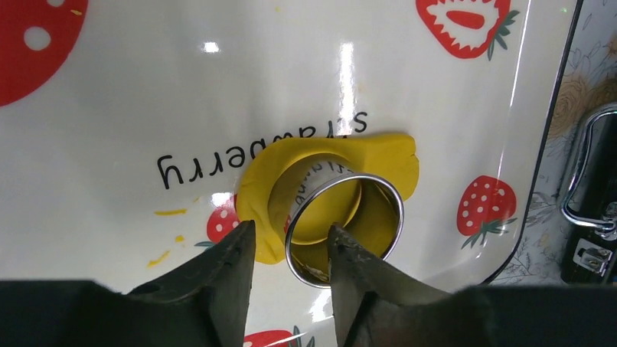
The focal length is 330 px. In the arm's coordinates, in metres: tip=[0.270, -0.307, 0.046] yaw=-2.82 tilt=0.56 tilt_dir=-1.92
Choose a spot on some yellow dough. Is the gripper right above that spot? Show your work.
Yellow dough: at (379, 155)
Going straight down, the gripper lands at: (284, 222)
Gap right in the image ≈ 0.061 m
Gap up in the image ≈ 0.020 m
Image right, in the arm's axes = (cos(yaw), sin(yaw)) = (cos(-2.82), sin(-2.82)) = (-0.949, -0.316)
Image up, in the arm's axes = (-sin(yaw), cos(yaw)) = (0.316, -0.949)
Move = gap right × image right + gap up × image up = 0.061 × (-0.949, -0.316) + 0.020 × (0.316, -0.949) = (-0.052, -0.038) m
Target = tip + move = (0.270, -0.307) + (-0.052, -0.038) = (0.218, -0.345) m
Length of the move = √((-0.052)² + (-0.038)²) = 0.064 m
Lined up (within 0.02 m)? 0.064 ≥ 0.02, so no
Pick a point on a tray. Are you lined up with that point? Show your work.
Tray: at (128, 109)
Going straight down, the gripper lands at: (284, 222)
Gap right in the image ≈ -0.059 m
Gap up in the image ≈ 0.051 m
Image right, in the arm's axes = (cos(yaw), sin(yaw)) = (cos(-2.82), sin(-2.82)) = (-0.949, -0.316)
Image up, in the arm's axes = (-sin(yaw), cos(yaw)) = (0.316, -0.949)
Move = gap right × image right + gap up × image up = -0.059 × (-0.949, -0.316) + 0.051 × (0.316, -0.949) = (0.072, -0.030) m
Target = tip + move = (0.270, -0.307) + (0.072, -0.030) = (0.342, -0.337) m
Length of the move = √(0.072² + (-0.030)²) = 0.078 m
Lined up (within 0.02 m)? 0.078 ≥ 0.02, so no
